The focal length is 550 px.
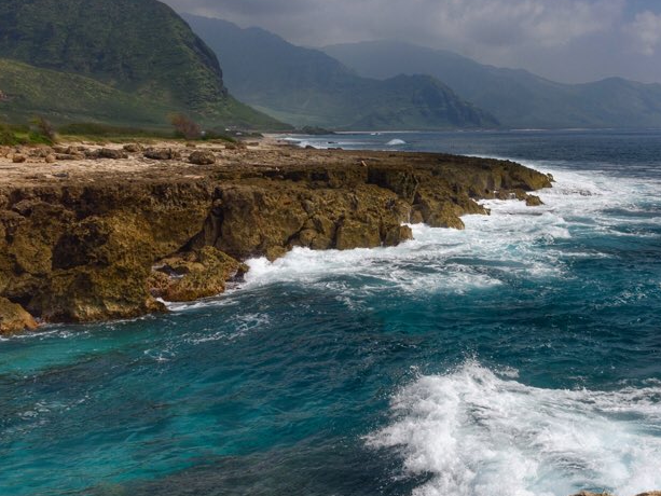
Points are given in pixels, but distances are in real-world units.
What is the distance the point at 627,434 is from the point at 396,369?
653 cm

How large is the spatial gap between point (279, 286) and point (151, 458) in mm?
12704

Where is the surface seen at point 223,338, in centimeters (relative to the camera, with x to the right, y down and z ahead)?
(-339, 293, 1914)

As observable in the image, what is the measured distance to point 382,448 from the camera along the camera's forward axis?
40.3ft

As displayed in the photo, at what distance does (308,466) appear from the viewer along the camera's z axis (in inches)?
468

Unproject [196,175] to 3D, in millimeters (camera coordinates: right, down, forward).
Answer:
(-7626, -4331, 33699)

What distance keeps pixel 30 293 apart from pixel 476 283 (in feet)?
58.0

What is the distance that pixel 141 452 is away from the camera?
12949mm

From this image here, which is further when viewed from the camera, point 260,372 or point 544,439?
point 260,372

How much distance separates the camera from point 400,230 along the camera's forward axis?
32.1 meters

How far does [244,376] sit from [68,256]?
39.6 ft

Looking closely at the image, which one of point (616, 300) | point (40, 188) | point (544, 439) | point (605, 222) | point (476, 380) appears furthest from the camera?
point (605, 222)

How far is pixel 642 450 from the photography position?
10.9 m

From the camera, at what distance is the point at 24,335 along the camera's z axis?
798 inches

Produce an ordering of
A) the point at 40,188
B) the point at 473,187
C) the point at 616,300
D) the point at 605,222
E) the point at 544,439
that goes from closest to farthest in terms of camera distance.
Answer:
1. the point at 544,439
2. the point at 616,300
3. the point at 40,188
4. the point at 605,222
5. the point at 473,187

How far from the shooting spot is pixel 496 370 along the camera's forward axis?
15.5 meters

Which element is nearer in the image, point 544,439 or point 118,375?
point 544,439

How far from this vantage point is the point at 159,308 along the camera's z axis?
2194 cm

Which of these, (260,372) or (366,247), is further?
(366,247)

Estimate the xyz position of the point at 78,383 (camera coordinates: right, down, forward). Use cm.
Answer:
(-670, 363, 1645)

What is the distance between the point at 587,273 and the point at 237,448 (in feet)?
61.8

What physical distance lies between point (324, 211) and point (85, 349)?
15.6 m

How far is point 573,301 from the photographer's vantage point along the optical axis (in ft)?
68.8
